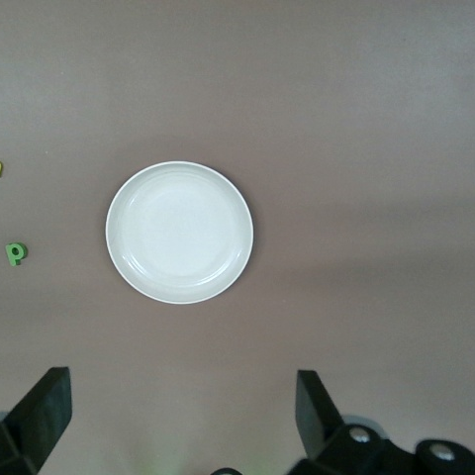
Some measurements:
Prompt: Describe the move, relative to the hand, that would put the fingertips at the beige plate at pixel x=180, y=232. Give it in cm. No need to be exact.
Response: Relative to the gripper's fingertips, the beige plate is positioned 3 centimeters left, 3 centimeters up and 38 centimeters forward.

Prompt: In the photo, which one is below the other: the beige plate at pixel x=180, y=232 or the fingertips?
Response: In the photo, the fingertips are below the beige plate at pixel x=180, y=232.

